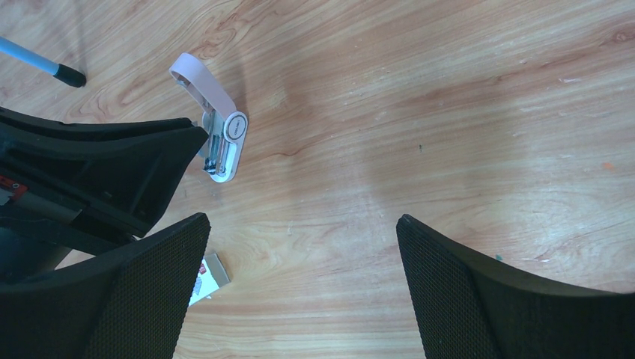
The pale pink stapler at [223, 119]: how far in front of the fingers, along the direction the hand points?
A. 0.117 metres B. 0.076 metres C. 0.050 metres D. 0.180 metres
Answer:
A. 0.117 metres
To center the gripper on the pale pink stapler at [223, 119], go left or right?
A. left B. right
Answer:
A. left
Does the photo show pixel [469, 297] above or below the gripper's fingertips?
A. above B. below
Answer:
B. below
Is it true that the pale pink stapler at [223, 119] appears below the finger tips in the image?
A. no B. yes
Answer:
A. no
